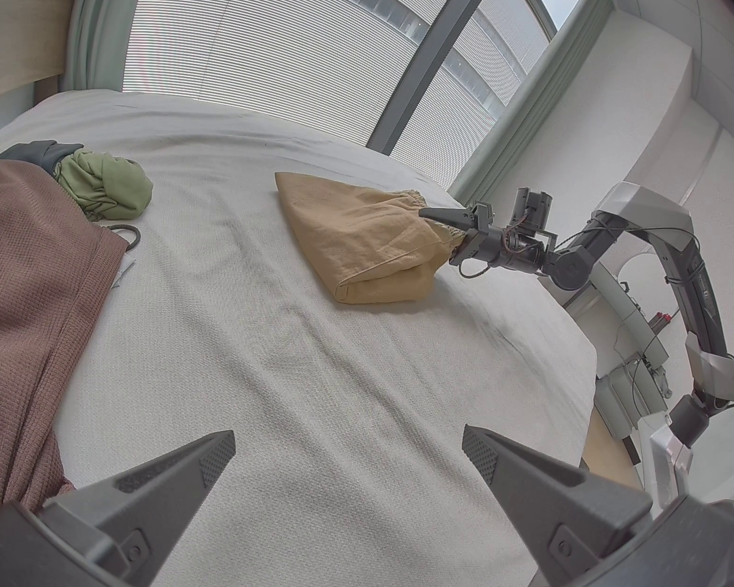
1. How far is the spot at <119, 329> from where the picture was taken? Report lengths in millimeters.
119 millimeters
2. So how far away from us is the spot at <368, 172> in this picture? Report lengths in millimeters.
752 millimeters
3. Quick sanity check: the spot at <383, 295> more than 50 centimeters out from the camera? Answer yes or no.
no
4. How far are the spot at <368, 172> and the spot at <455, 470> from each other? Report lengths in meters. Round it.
0.80 meters
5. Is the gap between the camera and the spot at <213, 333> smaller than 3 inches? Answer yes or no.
no
